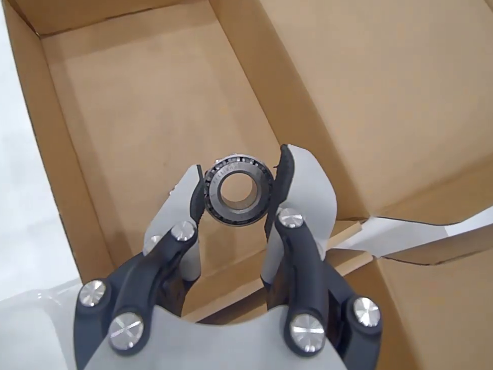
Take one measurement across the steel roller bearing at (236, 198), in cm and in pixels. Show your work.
True size ≈ 3.7 cm
Endpoints: (234, 226), (241, 155)
Size in the image = √((241 - 234)² + (226 - 155)²) = 71 px
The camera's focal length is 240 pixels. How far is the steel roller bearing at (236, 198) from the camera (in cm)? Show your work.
Depth = focal length × true size / size in the image = 240 × 3.7 / 71 = 12.5 cm
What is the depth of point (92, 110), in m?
0.24
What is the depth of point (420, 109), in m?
0.20
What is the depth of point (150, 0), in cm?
26.5
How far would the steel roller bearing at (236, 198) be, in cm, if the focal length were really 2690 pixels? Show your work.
Depth = focal length × true size / size in the image = 2690 × 3.7 / 71 = 140.2 cm
